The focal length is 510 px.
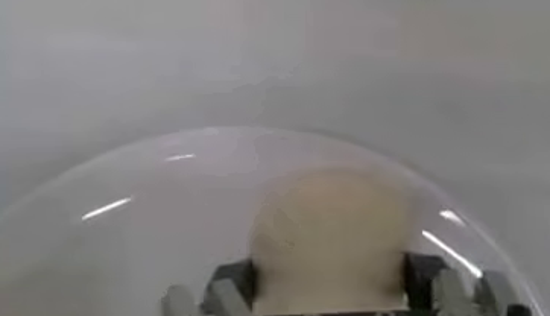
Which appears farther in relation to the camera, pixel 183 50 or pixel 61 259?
pixel 183 50

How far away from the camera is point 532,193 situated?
26.3cm

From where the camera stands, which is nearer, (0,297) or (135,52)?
(0,297)

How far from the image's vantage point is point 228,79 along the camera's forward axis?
26.7 centimetres

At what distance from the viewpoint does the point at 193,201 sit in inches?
9.51

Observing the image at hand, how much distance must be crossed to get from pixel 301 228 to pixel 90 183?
98mm

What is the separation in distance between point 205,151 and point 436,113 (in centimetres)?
12.5

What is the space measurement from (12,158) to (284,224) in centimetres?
14.0

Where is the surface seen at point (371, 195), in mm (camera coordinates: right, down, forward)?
(44, 17, 227)

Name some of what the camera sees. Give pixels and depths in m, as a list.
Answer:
- plate (120, 169): 0.236 m

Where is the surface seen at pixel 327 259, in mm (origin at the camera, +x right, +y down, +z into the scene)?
(23, 43, 214)

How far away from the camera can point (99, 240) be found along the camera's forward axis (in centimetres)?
23.7

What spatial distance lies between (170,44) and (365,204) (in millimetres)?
132

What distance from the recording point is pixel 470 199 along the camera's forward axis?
26.0 cm

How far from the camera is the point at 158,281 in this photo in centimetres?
24.0

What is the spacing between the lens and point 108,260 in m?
0.238

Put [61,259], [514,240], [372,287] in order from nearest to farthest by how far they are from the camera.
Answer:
[372,287] → [61,259] → [514,240]

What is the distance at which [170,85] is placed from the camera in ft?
0.869
